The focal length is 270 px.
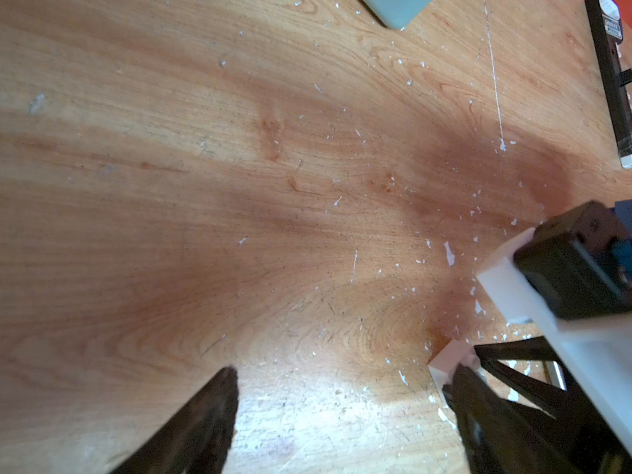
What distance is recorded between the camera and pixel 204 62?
0.516 ft

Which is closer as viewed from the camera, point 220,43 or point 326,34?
point 220,43

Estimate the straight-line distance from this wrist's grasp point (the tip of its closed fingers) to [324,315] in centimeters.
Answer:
7.4

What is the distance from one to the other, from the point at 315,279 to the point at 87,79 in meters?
0.149

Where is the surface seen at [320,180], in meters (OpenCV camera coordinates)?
(0.004, -0.036, 0.178)

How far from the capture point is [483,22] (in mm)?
269

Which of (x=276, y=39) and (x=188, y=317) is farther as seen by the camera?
(x=276, y=39)

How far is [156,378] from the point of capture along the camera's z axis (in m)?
0.136

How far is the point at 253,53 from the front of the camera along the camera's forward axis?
168 mm

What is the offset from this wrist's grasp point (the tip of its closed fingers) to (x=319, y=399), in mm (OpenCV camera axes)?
(-7, 44, 67)

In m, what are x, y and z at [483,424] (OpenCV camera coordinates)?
(0.047, 0.049, 0.071)

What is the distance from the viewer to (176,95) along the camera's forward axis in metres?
0.150

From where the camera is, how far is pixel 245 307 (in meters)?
0.153

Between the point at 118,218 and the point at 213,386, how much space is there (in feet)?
0.313

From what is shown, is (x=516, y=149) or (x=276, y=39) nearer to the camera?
(x=276, y=39)

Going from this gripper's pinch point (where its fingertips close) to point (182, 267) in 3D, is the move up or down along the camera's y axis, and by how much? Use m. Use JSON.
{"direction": "up", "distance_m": 0.034}

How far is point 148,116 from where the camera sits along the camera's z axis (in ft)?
0.474

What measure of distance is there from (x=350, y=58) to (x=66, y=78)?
0.543ft

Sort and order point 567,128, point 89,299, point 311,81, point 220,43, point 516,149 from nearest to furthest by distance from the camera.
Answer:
1. point 89,299
2. point 220,43
3. point 311,81
4. point 516,149
5. point 567,128

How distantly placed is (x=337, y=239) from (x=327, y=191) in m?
0.031

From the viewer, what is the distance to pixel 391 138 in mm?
203

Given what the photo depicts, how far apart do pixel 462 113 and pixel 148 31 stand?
0.248 meters

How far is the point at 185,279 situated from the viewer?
144mm

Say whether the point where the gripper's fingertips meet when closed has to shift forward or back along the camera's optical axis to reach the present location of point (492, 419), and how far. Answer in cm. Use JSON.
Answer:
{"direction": "back", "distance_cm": 3.0}

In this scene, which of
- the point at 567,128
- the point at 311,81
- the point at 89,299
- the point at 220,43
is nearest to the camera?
the point at 89,299

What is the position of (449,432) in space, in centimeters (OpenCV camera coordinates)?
(10.2, 13.9, 19.6)
